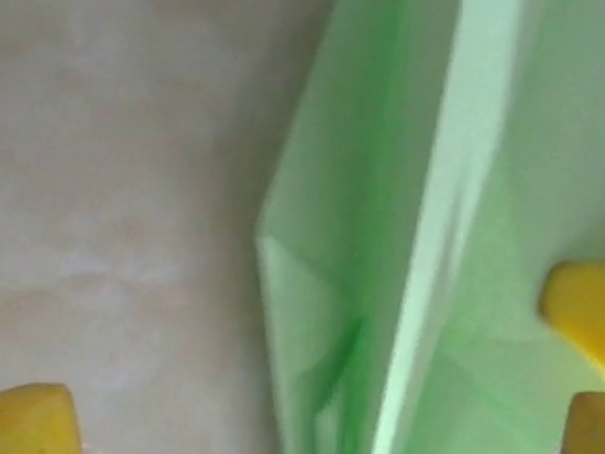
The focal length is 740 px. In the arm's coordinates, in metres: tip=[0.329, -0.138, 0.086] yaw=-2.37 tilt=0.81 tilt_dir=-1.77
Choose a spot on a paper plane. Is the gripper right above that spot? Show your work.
Paper plane: at (441, 263)
Spot straight below the gripper: (89, 318)
Gap right in the image ≈ 0.075 m
Gap up in the image ≈ 0.007 m
Image right, in the arm's axes = (cos(yaw), sin(yaw)) = (cos(-2.37), sin(-2.37)) = (-0.717, -0.697)
Image up, in the arm's axes = (-sin(yaw), cos(yaw)) = (0.697, -0.717)
Move = gap right × image right + gap up × image up = 0.075 × (-0.717, -0.697) + 0.007 × (0.697, -0.717) = (-0.049, -0.057) m
Target = tip + move = (0.329, -0.138) + (-0.049, -0.057) = (0.280, -0.195) m
Distance to move = √((-0.049)² + (-0.057)²) = 0.075 m
Lined up (within 0.02 m)? 0.075 ≥ 0.02, so no
